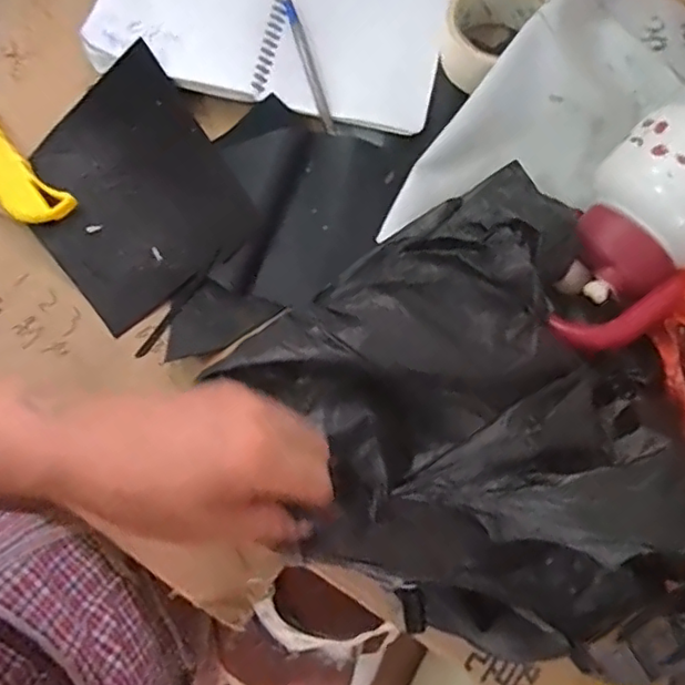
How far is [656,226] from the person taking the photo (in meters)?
0.470

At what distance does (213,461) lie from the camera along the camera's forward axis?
0.286 m

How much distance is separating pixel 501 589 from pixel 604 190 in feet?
0.970

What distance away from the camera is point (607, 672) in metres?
0.411

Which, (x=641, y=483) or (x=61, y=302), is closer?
(x=641, y=483)

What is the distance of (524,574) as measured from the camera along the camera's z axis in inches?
17.00

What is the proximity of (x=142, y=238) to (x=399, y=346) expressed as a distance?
25.1 cm

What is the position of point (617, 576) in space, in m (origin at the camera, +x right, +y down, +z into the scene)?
(0.188, 0.160, 0.442)

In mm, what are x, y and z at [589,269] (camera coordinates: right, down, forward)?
(184, -54, 485)

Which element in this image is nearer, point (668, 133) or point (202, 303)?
point (668, 133)

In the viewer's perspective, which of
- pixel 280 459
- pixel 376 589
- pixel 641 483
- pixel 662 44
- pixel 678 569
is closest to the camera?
pixel 280 459

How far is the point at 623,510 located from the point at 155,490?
274 millimetres

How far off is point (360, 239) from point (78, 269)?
22.5cm

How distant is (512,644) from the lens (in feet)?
1.469

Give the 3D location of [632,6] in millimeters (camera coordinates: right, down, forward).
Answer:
(253, -293, 565)

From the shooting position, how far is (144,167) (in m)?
0.542

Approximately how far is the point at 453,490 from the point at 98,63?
43.6 centimetres

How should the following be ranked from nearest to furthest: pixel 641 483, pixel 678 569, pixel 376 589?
pixel 641 483, pixel 678 569, pixel 376 589

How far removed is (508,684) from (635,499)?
19.7 cm

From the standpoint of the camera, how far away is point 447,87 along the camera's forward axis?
551 millimetres

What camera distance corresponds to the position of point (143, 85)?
0.544 metres

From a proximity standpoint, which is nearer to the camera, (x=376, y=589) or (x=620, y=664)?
(x=620, y=664)

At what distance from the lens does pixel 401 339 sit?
0.403 m
